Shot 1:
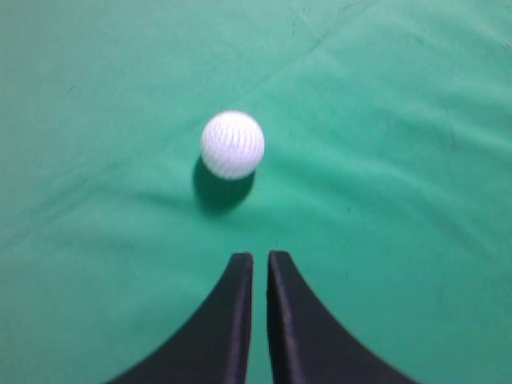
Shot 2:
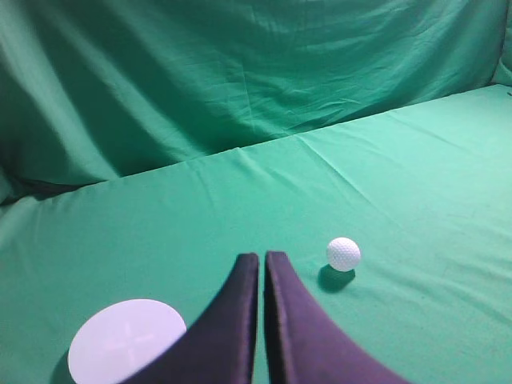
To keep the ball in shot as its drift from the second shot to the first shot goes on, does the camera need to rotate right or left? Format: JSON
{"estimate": "left"}
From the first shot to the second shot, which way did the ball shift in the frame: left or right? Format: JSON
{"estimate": "right"}
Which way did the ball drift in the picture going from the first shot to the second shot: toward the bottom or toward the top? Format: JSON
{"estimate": "toward the bottom"}
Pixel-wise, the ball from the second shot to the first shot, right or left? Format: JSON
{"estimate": "left"}
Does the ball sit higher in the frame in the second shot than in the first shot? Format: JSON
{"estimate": "no"}
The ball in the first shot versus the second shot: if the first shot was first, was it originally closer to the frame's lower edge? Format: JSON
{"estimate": "no"}
